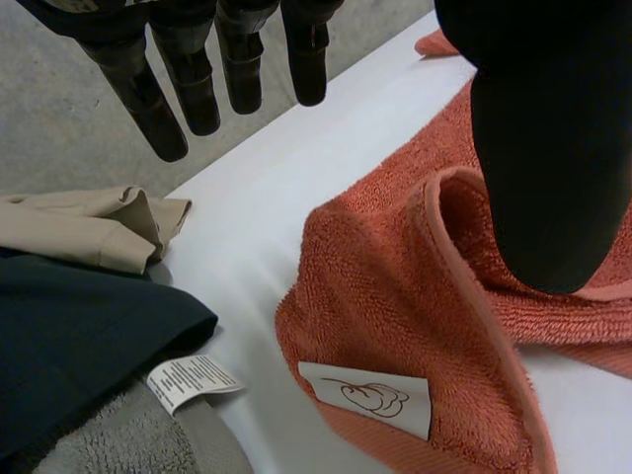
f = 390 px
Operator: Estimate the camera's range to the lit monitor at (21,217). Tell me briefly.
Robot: I can't answer that: there isn't a lit monitor in the photo.
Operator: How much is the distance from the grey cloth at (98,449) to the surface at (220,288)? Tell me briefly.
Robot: Somewhere around 14.5 cm.
